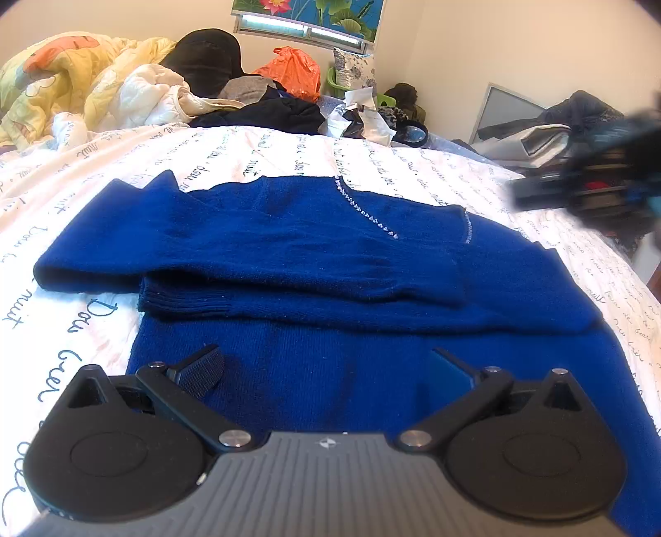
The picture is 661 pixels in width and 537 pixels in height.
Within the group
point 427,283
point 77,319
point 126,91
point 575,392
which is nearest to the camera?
point 575,392

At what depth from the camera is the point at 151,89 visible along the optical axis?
0.471 metres

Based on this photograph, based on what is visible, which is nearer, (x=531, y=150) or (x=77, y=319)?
(x=77, y=319)

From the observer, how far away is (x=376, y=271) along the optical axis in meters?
0.217

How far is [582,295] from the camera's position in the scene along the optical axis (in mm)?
257

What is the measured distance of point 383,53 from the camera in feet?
7.055

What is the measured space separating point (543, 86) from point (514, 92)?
0.834ft

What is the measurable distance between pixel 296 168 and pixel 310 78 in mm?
1131

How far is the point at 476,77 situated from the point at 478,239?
245.0 cm

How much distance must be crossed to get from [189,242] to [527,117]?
7.605ft

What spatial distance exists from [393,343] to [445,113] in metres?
2.740

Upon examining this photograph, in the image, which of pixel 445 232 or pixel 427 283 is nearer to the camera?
pixel 427 283

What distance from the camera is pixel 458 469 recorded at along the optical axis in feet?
0.155

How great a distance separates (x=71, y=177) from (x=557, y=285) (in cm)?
57.6

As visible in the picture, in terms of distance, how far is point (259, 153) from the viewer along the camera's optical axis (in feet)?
1.380

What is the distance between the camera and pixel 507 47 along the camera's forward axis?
1.537m

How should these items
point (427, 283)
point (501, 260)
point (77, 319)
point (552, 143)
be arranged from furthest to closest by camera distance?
point (552, 143)
point (501, 260)
point (427, 283)
point (77, 319)

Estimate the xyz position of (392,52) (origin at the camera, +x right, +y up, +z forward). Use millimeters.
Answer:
(600, 2025, 2180)

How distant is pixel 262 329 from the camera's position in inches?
6.42

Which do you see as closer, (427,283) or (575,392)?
(575,392)

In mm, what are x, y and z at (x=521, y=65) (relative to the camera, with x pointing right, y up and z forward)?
(1448, 1575, 1513)

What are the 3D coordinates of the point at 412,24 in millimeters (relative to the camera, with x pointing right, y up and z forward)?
(803, 2346, 2050)

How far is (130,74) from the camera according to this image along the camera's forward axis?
0.460 m
